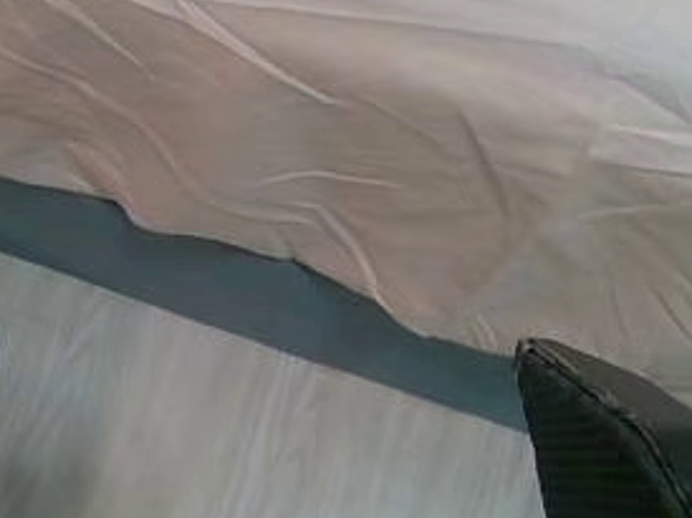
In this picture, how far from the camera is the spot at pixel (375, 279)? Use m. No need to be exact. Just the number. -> 0.53
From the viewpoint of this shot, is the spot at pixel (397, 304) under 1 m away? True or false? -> True.
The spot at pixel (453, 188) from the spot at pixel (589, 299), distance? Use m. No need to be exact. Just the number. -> 0.08
